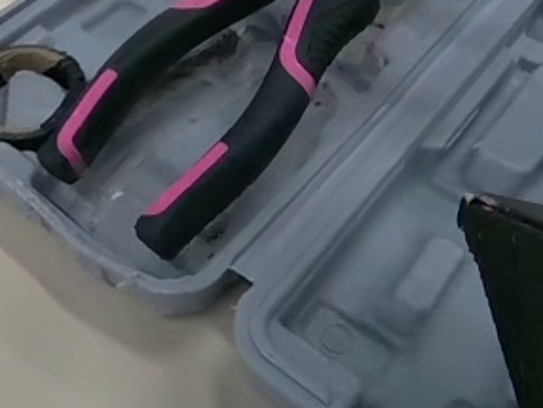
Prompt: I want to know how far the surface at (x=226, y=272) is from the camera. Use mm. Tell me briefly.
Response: The surface at (x=226, y=272) sits 193mm from the camera.

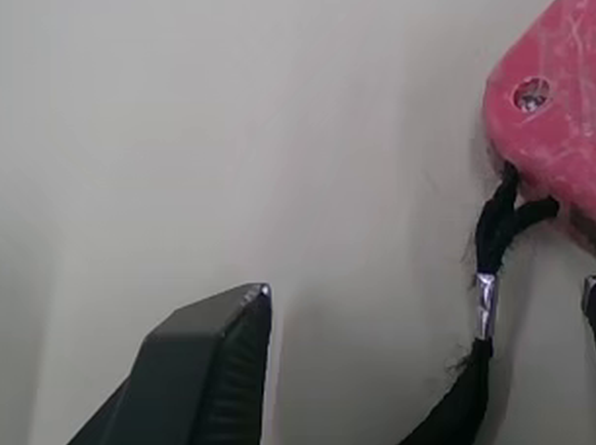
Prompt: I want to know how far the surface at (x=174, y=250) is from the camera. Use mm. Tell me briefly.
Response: The surface at (x=174, y=250) sits 125mm from the camera.

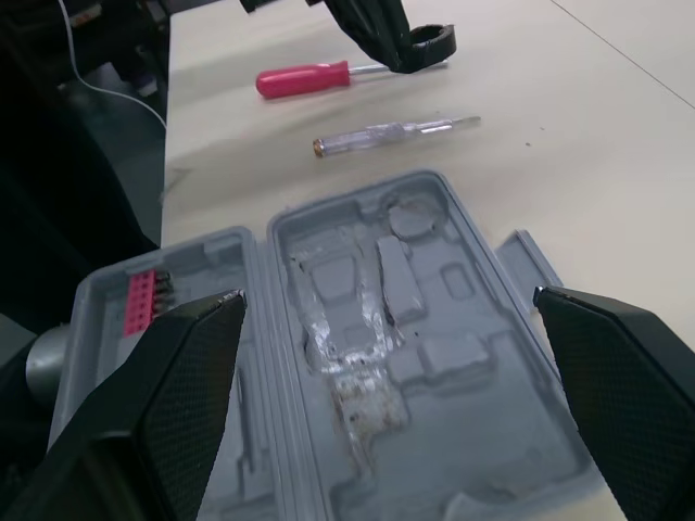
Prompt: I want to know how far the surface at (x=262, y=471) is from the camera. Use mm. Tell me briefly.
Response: The surface at (x=262, y=471) sits 197mm from the camera.

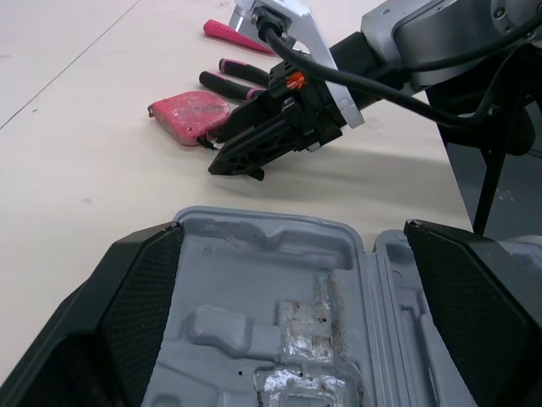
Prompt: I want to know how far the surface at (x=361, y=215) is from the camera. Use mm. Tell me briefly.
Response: The surface at (x=361, y=215) sits 257mm from the camera.

